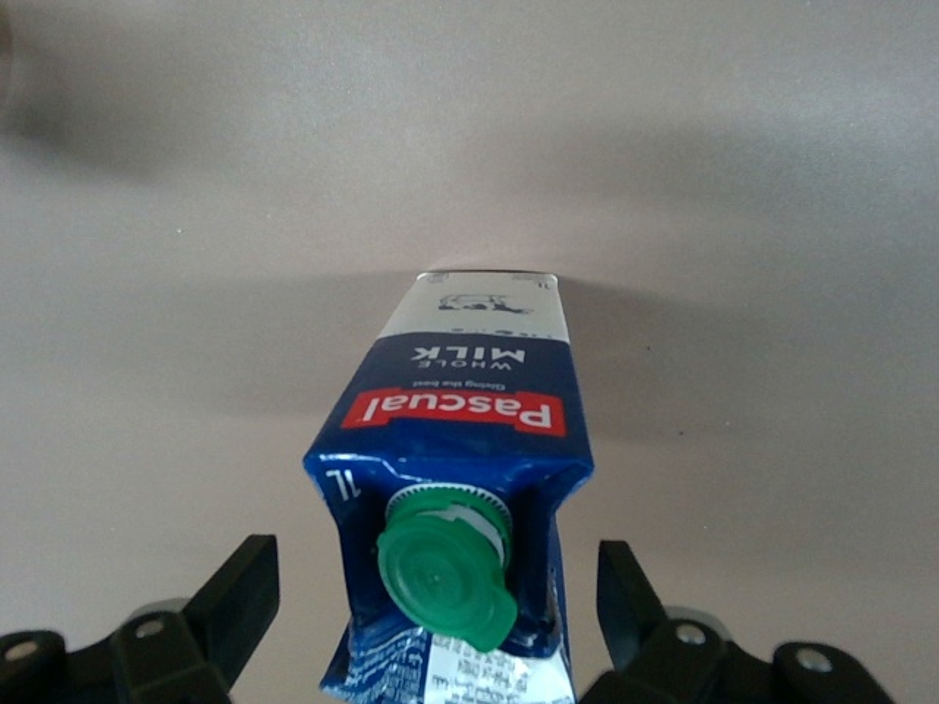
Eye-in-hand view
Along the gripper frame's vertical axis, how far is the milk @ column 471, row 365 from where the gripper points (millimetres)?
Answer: 59 up
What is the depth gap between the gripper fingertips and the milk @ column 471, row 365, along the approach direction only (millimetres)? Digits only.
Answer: 9
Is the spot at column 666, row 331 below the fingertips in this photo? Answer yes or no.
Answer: No
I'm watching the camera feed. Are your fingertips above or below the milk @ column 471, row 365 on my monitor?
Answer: Below
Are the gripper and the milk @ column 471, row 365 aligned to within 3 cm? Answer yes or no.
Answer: No
